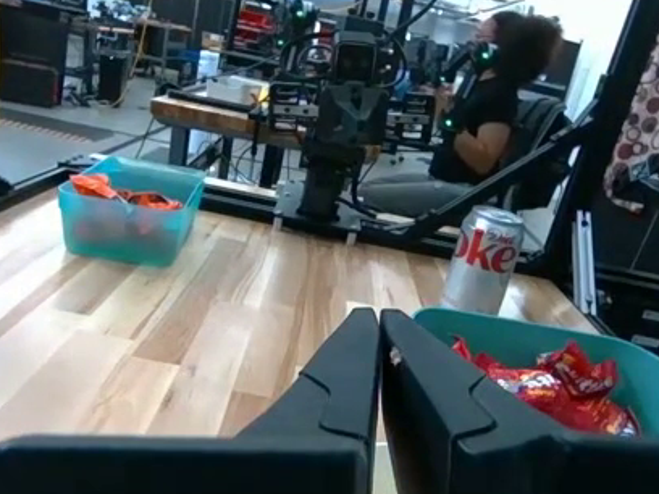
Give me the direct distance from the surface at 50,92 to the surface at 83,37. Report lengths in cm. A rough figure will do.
62 cm
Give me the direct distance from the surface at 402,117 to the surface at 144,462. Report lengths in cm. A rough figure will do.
60 cm
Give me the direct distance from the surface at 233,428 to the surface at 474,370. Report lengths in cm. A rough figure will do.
31 cm
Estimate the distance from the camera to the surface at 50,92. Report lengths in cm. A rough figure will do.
499 cm
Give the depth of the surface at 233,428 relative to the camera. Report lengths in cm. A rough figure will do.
35 cm
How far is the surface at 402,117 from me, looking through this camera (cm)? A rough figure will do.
61 cm
